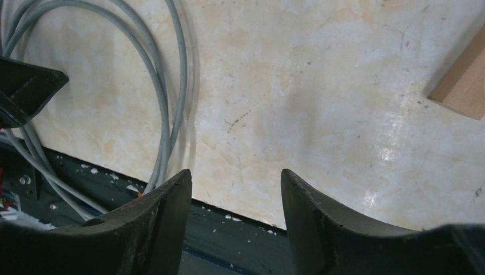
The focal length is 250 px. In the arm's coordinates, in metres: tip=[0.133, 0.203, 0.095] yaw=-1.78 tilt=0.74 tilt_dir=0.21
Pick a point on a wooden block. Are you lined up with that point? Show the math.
Wooden block: pixel (458, 93)
Going straight down, the gripper lands at: (270, 144)
Gap right in the picture ≈ 0.126 m
Gap up in the picture ≈ 0.048 m
Picture right, in the arm's axes = (cos(yaw), sin(yaw)) = (cos(-1.78), sin(-1.78)) = (-0.208, -0.978)
Picture up, in the arm's axes = (-sin(yaw), cos(yaw)) = (0.978, -0.208)
Move = gap right × picture right + gap up × picture up = 0.126 × (-0.208, -0.978) + 0.048 × (0.978, -0.208) = (0.021, -0.133) m
Target = tip + move = (0.133, 0.203) + (0.021, -0.133) = (0.154, 0.070) m
Distance to move = √(0.021² + (-0.133)²) = 0.135 m
Lined up (within 0.02 m)? 0.135 ≥ 0.02, so no
